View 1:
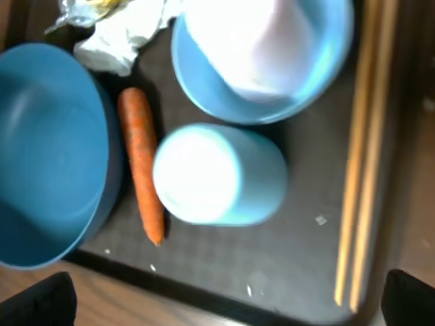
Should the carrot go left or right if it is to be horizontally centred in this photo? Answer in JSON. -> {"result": "right"}
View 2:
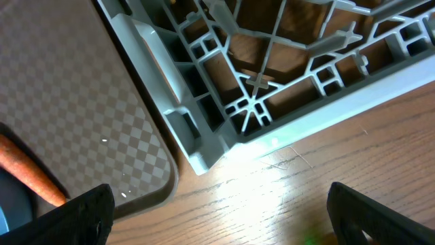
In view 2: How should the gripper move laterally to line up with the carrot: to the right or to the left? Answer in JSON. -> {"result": "left"}
